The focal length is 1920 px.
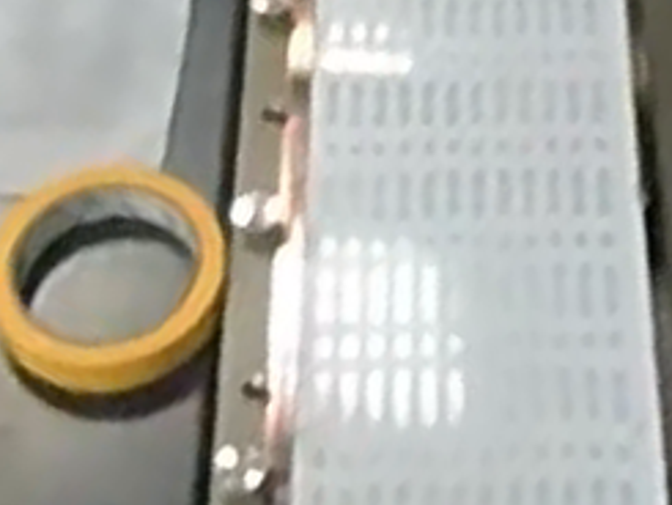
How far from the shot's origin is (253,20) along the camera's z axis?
2.860ft

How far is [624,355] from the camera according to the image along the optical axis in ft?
2.460

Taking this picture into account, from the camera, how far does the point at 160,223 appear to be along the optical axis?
2.673 feet

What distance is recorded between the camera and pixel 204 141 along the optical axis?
2.749 feet

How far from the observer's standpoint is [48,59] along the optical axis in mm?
883

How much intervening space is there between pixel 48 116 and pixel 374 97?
0.150 meters

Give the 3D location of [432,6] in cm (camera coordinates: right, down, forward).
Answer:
(4.4, -11.1, 86.4)

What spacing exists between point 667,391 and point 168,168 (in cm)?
23.6

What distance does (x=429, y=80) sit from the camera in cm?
83.6

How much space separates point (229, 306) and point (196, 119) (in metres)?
0.104

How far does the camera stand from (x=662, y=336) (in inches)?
30.22

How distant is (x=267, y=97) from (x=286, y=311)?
0.365 feet

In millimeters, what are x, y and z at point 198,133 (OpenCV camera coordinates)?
(-60, -53, 842)

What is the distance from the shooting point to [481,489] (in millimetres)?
726

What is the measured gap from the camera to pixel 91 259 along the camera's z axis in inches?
31.99

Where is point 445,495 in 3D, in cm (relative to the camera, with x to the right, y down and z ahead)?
(4.1, 9.1, 72.5)

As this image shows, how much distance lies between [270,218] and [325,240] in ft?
0.088

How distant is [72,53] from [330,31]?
0.123m
